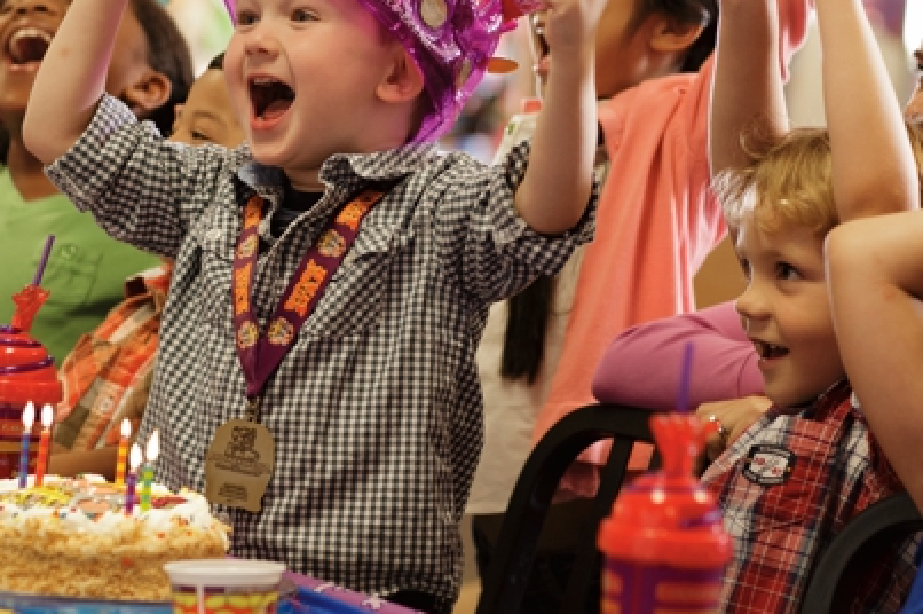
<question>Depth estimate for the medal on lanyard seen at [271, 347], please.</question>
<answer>I'd estimate 6.8 ft.</answer>
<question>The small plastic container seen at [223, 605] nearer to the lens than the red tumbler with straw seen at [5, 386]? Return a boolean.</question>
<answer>True</answer>
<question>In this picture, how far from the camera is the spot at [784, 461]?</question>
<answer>Roughly 6.4 ft from the viewpoint.</answer>
